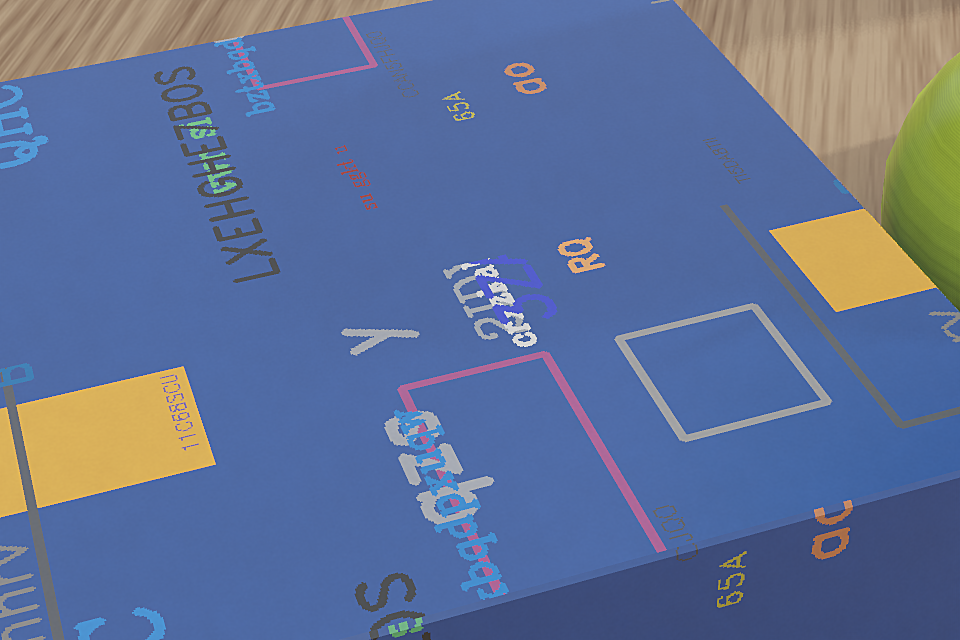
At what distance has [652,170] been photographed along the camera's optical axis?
347mm

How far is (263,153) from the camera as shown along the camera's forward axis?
1.169 ft

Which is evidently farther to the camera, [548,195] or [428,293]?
[548,195]

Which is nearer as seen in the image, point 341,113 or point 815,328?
point 815,328

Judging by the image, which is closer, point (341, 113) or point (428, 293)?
point (428, 293)

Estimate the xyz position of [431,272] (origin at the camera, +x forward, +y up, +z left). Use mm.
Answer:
(323, 9, 9)

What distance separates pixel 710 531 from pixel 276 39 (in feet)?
0.573

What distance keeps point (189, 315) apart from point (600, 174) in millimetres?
85

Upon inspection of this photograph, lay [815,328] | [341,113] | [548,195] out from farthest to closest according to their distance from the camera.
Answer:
1. [341,113]
2. [548,195]
3. [815,328]

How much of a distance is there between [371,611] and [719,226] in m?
0.111

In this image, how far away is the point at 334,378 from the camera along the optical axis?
0.300m

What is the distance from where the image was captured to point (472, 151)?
354 mm

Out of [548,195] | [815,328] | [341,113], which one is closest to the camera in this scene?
[815,328]

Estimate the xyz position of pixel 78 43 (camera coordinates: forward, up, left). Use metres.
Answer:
(0.504, 0.078, 0.113)

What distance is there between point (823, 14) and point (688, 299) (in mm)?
214

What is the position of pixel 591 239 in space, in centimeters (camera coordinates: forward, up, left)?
(32.9, 1.5, -2.0)

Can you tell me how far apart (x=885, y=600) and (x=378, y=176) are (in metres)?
0.127

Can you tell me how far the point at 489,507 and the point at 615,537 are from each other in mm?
20

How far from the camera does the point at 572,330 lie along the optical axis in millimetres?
308

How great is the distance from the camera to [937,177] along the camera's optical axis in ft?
1.101

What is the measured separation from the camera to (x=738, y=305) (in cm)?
31.2

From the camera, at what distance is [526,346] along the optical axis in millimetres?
305

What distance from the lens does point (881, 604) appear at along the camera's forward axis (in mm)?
290
